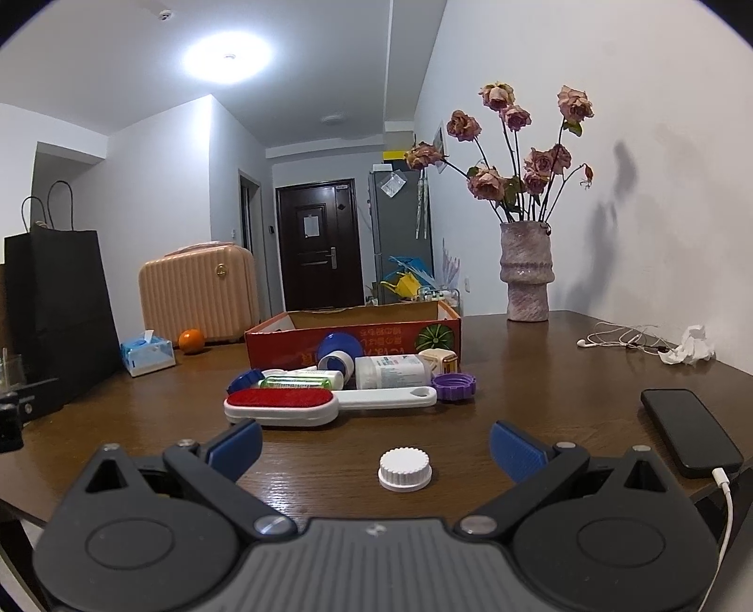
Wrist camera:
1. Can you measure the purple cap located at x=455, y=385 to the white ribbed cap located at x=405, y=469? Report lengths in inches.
6.4 inches.
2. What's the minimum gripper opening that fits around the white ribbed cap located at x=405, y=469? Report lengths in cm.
4.0 centimetres.
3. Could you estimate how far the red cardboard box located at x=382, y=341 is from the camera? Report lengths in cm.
50.6 centimetres.
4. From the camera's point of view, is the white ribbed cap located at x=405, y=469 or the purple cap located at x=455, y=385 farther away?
The purple cap.
